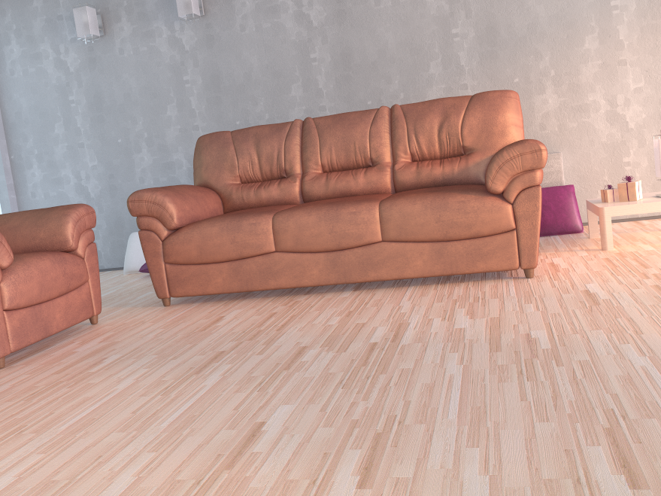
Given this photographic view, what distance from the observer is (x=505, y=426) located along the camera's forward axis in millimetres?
1585

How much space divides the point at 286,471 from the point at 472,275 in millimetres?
2167

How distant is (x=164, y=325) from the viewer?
10.4ft

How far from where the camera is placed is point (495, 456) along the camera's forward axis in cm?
144

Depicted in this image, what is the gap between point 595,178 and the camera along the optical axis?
4.68m

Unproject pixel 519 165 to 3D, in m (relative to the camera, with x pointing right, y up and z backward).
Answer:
(0.87, 0.38, -3.10)

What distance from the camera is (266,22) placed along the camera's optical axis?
16.5 ft

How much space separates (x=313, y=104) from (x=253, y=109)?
1.59 feet

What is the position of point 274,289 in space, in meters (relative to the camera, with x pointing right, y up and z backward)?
(-0.30, -0.22, -3.49)

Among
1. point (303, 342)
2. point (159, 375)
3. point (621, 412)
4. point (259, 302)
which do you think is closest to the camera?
point (621, 412)

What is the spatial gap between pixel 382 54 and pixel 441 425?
3.73 metres

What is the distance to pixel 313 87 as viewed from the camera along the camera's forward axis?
5026 mm

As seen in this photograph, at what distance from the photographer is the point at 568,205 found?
444cm

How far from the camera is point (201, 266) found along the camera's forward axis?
3559 millimetres

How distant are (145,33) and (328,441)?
4.49m

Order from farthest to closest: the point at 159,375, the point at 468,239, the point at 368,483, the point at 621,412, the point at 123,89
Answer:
the point at 123,89
the point at 468,239
the point at 159,375
the point at 621,412
the point at 368,483

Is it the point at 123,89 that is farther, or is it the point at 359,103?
the point at 123,89

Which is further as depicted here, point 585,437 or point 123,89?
point 123,89

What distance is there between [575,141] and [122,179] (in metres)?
3.54

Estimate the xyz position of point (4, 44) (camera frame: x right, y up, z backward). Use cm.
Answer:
(-276, 172, -557)

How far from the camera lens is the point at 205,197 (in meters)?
3.98

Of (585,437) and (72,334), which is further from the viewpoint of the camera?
(72,334)

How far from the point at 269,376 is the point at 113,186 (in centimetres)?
383
